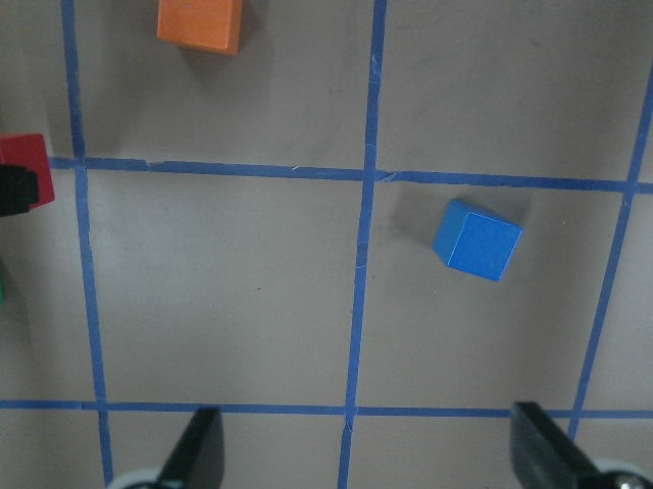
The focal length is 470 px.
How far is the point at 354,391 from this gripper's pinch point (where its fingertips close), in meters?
0.327

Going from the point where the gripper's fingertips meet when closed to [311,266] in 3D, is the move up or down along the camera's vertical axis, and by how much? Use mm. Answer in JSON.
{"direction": "up", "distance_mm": 38}

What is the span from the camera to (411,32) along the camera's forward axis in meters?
0.381

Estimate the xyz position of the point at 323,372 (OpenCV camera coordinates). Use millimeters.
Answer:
(-5, 126, 466)

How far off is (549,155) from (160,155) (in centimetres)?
33.5

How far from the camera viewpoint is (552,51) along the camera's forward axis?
389mm

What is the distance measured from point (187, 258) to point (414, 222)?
0.207 meters

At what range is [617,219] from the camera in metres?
0.433

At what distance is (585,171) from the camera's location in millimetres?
419

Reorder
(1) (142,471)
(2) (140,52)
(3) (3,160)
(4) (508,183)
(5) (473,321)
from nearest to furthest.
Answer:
(3) (3,160) → (2) (140,52) → (4) (508,183) → (5) (473,321) → (1) (142,471)

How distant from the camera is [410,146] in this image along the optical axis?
40.7 cm

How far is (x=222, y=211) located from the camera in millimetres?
416

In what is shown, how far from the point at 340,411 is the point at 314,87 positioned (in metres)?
0.312

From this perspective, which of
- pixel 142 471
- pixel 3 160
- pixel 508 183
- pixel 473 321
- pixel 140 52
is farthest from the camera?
pixel 142 471

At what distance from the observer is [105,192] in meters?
0.408

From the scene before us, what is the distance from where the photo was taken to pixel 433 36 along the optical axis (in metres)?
0.382

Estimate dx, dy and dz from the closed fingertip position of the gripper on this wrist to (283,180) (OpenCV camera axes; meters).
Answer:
(-0.051, -0.113, 0.251)

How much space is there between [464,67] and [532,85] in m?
0.060

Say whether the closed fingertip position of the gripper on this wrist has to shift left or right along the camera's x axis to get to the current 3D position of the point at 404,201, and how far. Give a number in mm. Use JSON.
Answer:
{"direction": "right", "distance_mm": 55}

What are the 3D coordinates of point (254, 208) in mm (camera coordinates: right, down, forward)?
(-65, -32, 417)

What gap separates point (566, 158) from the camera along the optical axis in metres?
0.415

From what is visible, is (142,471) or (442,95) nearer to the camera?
(442,95)

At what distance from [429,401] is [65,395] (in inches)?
14.15

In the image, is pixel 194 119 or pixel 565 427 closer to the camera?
pixel 194 119

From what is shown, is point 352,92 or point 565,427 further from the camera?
point 565,427

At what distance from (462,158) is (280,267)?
0.188 metres

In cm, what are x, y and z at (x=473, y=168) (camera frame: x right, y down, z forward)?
(12.7, -6.6, 41.4)
